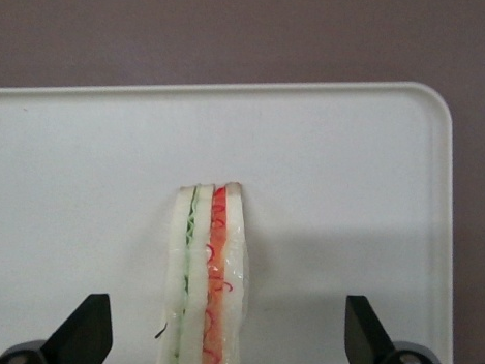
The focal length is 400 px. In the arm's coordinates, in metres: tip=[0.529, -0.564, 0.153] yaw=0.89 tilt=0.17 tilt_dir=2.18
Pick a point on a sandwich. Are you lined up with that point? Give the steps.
Sandwich: pixel (207, 291)
Where the gripper would land: (235, 251)
Error right in the picture ≈ -0.018 m
Error up in the picture ≈ -0.019 m
Picture right, in the arm's axes = (cos(yaw), sin(yaw)) = (cos(0.89), sin(0.89)) = (0.629, 0.777)
Picture up, in the arm's axes = (-sin(yaw), cos(yaw)) = (-0.777, 0.629)
Move = error right × picture right + error up × picture up = -0.018 × (0.629, 0.777) + (-0.019) × (-0.777, 0.629) = (0.003, -0.026) m
Target = tip + move = (0.529, -0.564) + (0.003, -0.026) = (0.532, -0.590) m
Distance to move = √(0.003² + (-0.026)²) = 0.026 m
Lined up (within 0.02 m)? 0.026 ≥ 0.02, so no
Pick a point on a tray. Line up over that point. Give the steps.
Tray: pixel (341, 178)
Where the gripper would land: (235, 251)
Error right in the picture ≈ 0.082 m
Error up in the picture ≈ 0.048 m
Picture right, in the arm's axes = (cos(yaw), sin(yaw)) = (cos(0.89), sin(0.89)) = (0.629, 0.777)
Picture up, in the arm's axes = (-sin(yaw), cos(yaw)) = (-0.777, 0.629)
Move = error right × picture right + error up × picture up = 0.082 × (0.629, 0.777) + 0.048 × (-0.777, 0.629) = (0.014, 0.094) m
Target = tip + move = (0.529, -0.564) + (0.014, 0.094) = (0.543, -0.470) m
Distance to move = √(0.014² + 0.094²) = 0.095 m
Lined up before the move (within 0.02 m)? 0.095 ≥ 0.02, so no
